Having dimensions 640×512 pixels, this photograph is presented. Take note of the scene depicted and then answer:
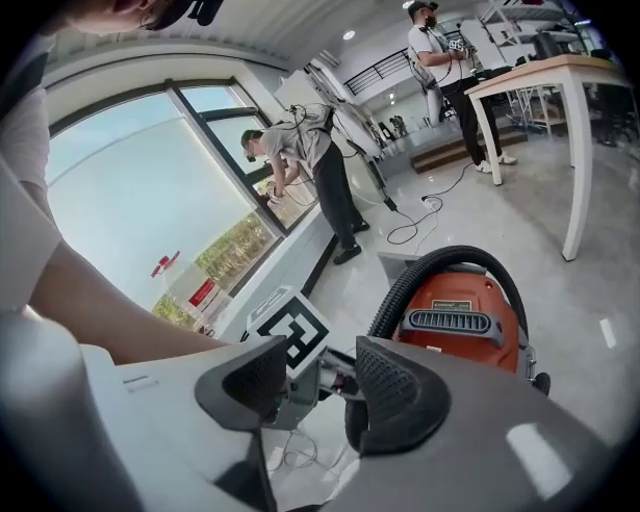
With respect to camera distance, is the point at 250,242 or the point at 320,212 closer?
the point at 250,242

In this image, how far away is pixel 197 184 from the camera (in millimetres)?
1034

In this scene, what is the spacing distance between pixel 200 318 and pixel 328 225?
1.340 m

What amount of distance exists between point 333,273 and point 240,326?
0.784 metres

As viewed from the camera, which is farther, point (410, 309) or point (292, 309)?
point (410, 309)

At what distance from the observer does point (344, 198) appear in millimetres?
1188

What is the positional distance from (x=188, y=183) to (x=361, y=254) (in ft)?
4.961

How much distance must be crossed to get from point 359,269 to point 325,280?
301 millimetres

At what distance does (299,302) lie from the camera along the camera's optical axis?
0.152m

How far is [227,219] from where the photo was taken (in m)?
1.208

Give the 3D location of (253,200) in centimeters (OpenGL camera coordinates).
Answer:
(-61.4, 51.6, -135.4)

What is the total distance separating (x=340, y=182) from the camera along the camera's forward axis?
44.25 inches

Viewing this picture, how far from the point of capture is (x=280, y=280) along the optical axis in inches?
41.65

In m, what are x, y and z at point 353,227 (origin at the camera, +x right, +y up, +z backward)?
(0.329, 0.283, -1.531)

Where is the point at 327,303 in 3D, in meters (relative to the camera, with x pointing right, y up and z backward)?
(0.049, -0.322, -1.044)

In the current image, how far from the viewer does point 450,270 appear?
245 millimetres

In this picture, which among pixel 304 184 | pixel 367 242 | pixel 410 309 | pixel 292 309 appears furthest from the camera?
pixel 304 184

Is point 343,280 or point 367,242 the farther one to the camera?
point 367,242

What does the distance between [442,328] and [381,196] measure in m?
1.907

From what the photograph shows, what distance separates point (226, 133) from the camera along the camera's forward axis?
124.3 centimetres

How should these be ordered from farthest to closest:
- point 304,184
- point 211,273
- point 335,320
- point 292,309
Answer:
point 304,184 > point 211,273 > point 335,320 > point 292,309

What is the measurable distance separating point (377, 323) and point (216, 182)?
1560mm

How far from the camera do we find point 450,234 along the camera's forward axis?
0.806 m
